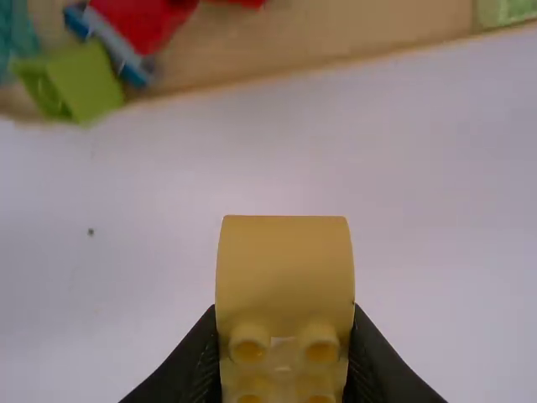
Query: Horizontally in the photo, is the path from the block seen at (73, 86) to the tan tray seen at (230, 44) to the right or to the left?
A. right
B. left
Result: A
Query: With the gripper fingers opening to 2 centimetres, is the block seen at (73, 86) narrow enough to fit between them?
A. Yes
B. No
Result: B
